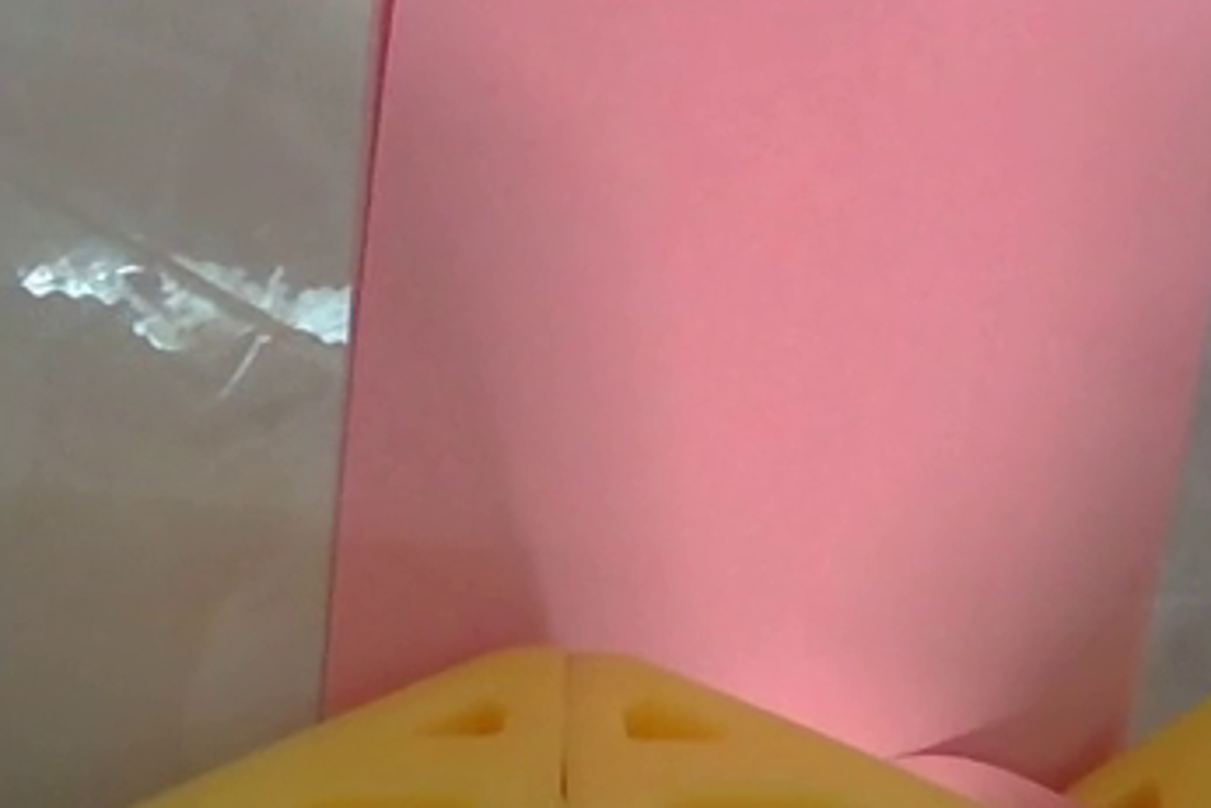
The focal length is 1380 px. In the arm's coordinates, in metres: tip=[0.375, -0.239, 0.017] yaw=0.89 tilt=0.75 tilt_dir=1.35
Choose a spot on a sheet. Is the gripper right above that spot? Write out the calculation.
Sheet: at (827, 138)
Spot straight below the gripper: (543, 706)
Error right in the image ≈ 0.026 m
Error up in the image ≈ 0.038 m
Image right, in the arm's axes = (cos(yaw), sin(yaw)) = (cos(0.89), sin(0.89)) = (0.629, 0.777)
Image up, in the arm's axes = (-sin(yaw), cos(yaw)) = (-0.777, 0.629)
Move = error right × image right + error up × image up = 0.026 × (0.629, 0.777) + 0.038 × (-0.777, 0.629) = (-0.013, 0.044) m
Target = tip + move = (0.375, -0.239) + (-0.013, 0.044) = (0.362, -0.195) m
Distance to move = √((-0.013)² + 0.044²) = 0.046 m
Lined up (within 0.02 m)? 0.046 ≥ 0.02, so no
